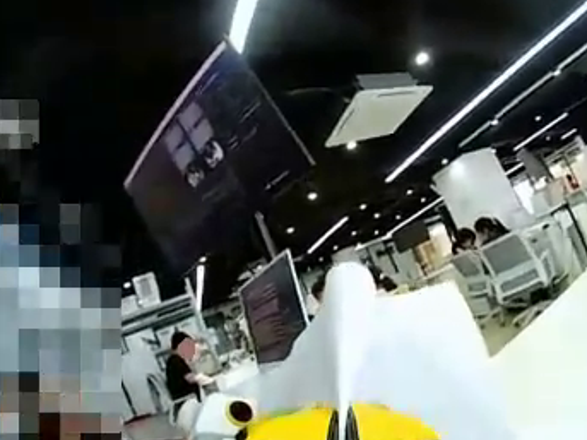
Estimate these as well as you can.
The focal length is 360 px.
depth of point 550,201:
3.01 m
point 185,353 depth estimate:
3.43 m
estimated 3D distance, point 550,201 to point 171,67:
3.66 m
